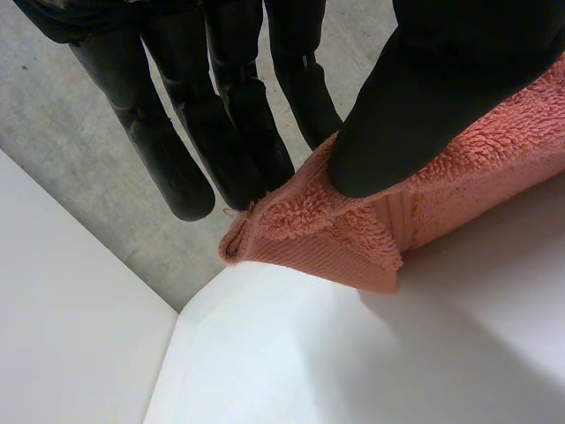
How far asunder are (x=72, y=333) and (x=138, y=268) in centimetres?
23.0

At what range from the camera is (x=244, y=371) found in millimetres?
309

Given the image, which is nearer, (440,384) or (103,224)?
(440,384)

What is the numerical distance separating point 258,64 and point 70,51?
30.6 cm

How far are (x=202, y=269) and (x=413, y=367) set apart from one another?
52.7cm

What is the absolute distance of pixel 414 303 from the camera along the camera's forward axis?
21.6 cm

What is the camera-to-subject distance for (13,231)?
0.466 m

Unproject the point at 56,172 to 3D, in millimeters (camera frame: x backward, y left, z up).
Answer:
(-591, 390, 73)

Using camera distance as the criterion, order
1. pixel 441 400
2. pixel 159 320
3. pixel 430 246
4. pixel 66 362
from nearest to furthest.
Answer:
1. pixel 441 400
2. pixel 430 246
3. pixel 66 362
4. pixel 159 320

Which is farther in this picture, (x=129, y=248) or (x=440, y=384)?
(x=129, y=248)

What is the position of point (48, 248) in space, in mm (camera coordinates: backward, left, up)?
(-493, 338, -48)

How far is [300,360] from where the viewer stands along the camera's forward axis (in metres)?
0.262

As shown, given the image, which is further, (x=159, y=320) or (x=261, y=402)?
(x=159, y=320)

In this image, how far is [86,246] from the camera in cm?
57.4

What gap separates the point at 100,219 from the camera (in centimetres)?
61.7

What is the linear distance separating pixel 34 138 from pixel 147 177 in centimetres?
19.1

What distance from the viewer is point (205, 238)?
64.8cm

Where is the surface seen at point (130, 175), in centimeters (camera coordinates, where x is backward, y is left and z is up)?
(-60.8, 27.0, 7.0)

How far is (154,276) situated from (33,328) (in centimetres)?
27.1

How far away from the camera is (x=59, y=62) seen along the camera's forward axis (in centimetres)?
55.6

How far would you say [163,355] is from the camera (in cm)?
52.0

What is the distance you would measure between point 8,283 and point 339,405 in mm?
404

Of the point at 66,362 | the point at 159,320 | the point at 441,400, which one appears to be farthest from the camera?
the point at 159,320
